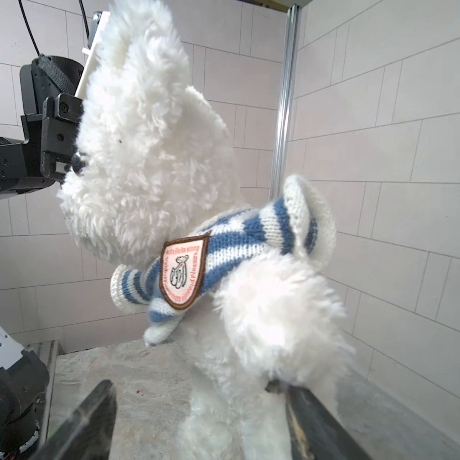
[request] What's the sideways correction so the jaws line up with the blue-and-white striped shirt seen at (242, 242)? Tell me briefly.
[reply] 0.9 in to the right or so.
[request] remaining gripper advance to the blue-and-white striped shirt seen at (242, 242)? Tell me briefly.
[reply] 1.9 in ahead.
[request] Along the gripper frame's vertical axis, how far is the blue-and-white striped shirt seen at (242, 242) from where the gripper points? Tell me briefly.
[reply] 1.4 in up in the tool frame.
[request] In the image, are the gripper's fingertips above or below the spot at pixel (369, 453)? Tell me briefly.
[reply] The gripper's fingertips appear above the spot at pixel (369, 453) in the image.
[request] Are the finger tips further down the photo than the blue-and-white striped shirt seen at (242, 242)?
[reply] Yes.
